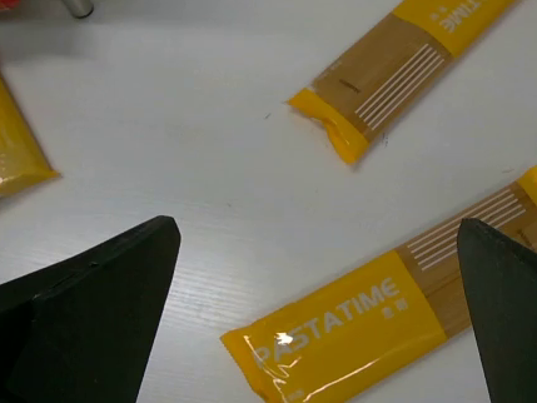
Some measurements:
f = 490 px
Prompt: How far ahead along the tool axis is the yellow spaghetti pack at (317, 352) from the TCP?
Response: 2.1 in.

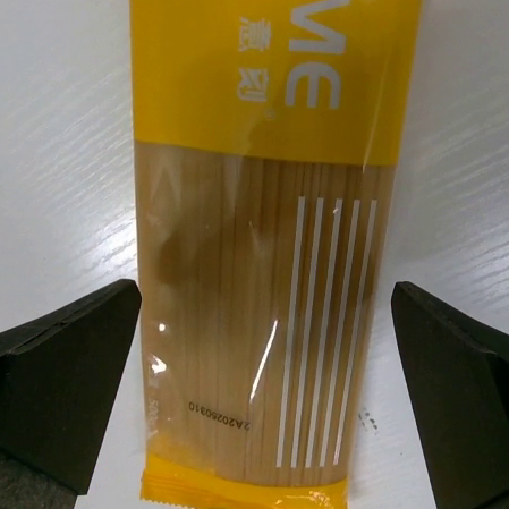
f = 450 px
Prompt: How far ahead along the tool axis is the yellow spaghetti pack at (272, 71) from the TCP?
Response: 1.4 in.

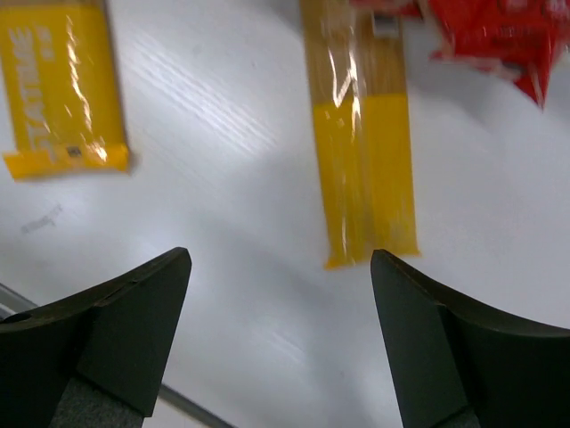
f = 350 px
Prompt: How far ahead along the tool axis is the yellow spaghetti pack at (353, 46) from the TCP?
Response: 7.9 in.

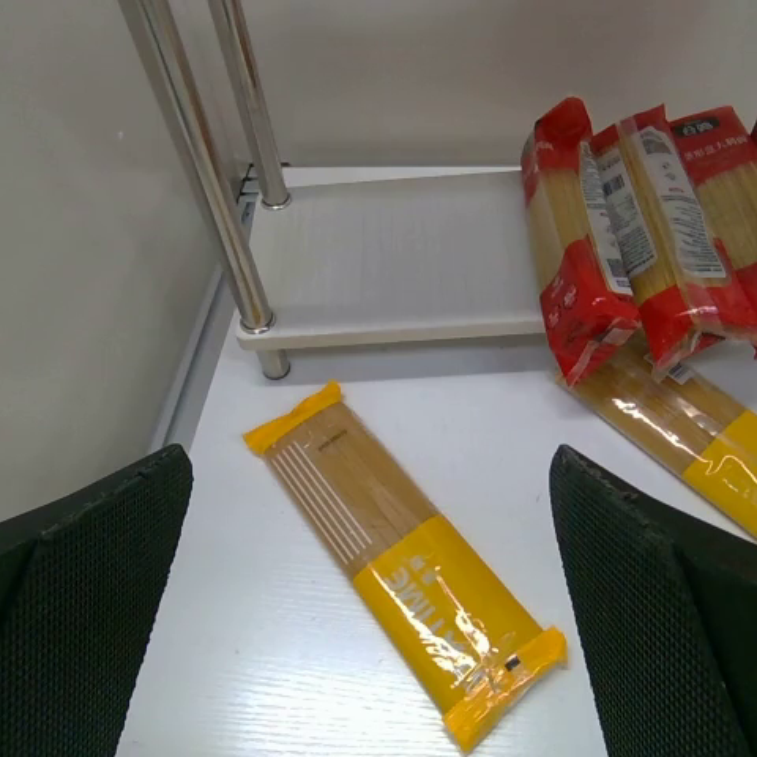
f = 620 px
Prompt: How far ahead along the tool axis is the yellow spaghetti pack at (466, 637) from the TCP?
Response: 1.8 in.

